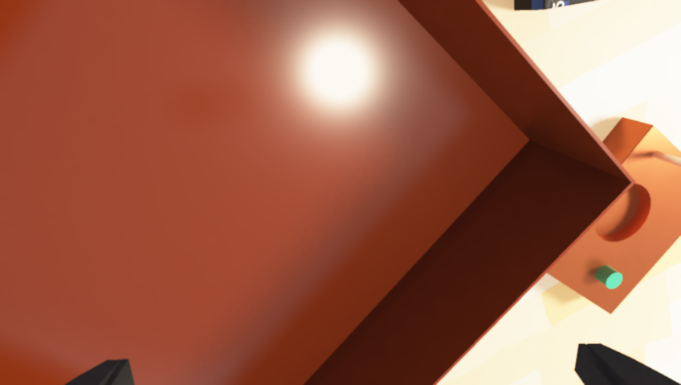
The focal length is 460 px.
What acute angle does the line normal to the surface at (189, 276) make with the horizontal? 90°
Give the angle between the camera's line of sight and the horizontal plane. 66°
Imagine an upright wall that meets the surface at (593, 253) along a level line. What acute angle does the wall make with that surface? 90°
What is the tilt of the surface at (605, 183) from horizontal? 90°
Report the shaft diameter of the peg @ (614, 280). 0.5 inches
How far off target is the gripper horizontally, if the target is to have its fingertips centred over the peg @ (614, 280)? 8.7 inches
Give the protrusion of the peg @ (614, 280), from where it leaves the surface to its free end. 0.4 inches
